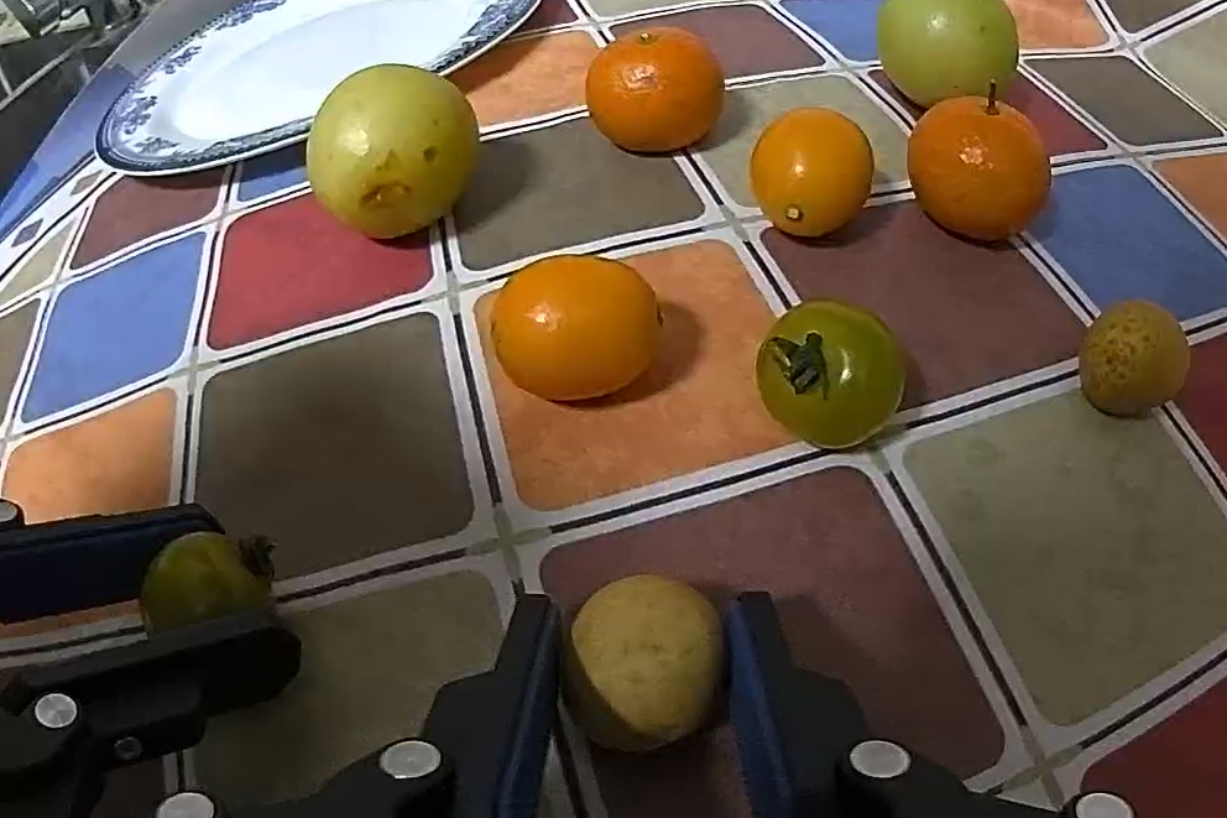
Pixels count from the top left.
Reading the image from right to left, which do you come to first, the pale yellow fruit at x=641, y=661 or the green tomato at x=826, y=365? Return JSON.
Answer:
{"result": "the green tomato"}
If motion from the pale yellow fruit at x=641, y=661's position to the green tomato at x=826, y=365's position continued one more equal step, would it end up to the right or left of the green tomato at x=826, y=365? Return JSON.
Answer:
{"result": "right"}
